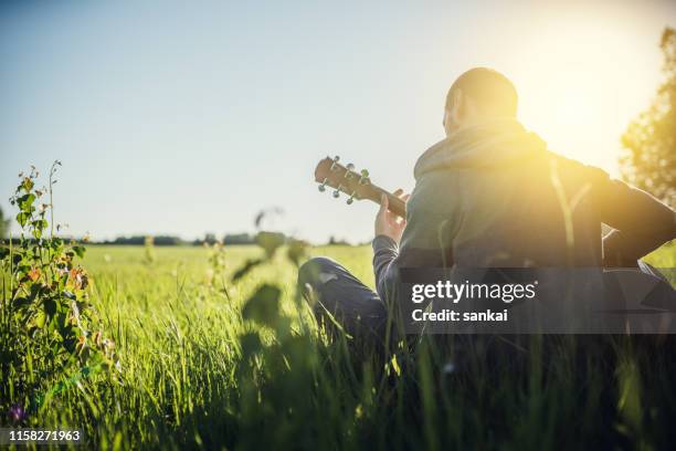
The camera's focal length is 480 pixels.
Tell me the distance from the viewpoint to the dark jeans at 355,296. [cm] -> 98.4 cm
